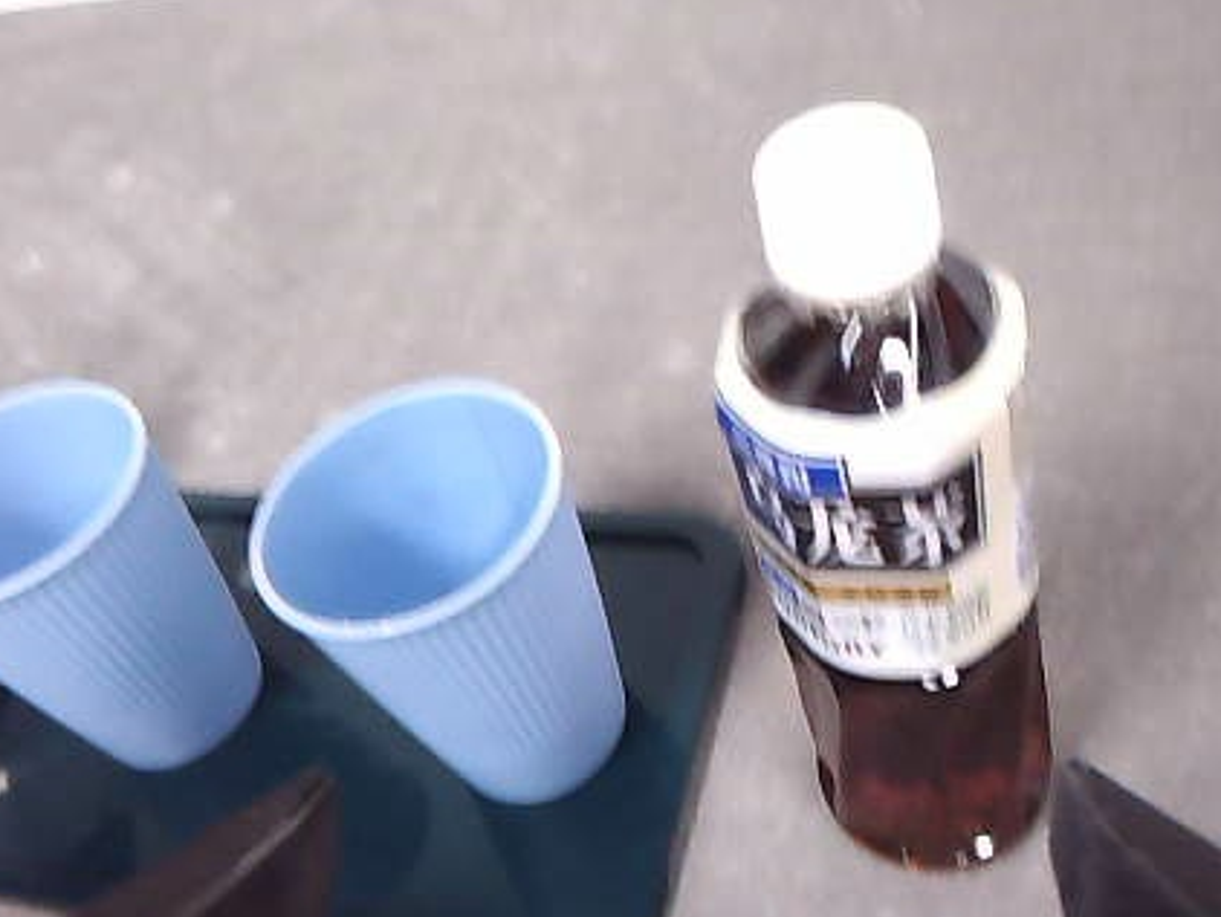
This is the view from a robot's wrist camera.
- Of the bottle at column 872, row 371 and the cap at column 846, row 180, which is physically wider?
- the bottle
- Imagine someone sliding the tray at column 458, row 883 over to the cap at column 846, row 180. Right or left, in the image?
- right
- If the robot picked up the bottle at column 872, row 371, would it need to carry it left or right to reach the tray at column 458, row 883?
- left
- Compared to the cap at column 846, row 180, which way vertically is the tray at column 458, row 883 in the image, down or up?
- down
